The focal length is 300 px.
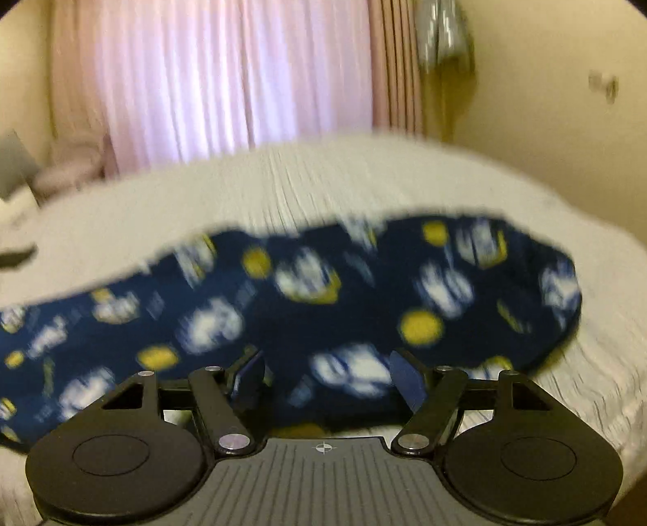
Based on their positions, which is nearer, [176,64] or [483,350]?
[483,350]

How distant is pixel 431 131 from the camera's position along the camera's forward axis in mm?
2023

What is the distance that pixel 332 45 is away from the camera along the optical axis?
5.341 feet

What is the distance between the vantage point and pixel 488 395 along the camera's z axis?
7.8cm

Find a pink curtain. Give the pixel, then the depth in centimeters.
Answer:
[222,79], 161.4 centimeters

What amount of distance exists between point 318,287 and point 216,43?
6.595 ft

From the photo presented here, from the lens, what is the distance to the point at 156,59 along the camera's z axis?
4.681 feet

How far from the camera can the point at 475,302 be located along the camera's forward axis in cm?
21.3

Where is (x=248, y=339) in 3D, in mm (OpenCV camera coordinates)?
(-53, 54, 207)

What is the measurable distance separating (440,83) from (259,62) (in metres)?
1.28

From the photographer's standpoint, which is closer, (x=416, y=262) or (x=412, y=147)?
(x=416, y=262)

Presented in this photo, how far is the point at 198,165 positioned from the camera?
3.545 feet

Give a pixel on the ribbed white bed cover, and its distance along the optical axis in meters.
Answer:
[324, 181], 0.685 meters

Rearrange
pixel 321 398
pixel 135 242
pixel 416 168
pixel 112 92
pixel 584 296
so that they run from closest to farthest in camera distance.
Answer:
1. pixel 321 398
2. pixel 584 296
3. pixel 135 242
4. pixel 416 168
5. pixel 112 92

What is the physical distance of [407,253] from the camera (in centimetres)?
27.0

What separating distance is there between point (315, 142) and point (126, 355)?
1148 mm

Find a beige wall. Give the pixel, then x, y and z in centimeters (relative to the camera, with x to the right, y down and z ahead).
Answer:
[549, 140], at (122.7, -69.2, 122.1)

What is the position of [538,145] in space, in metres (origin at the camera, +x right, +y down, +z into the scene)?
(1.216, -0.690, 1.308)

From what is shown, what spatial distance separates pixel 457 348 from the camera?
18.0cm

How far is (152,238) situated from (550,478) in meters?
0.60
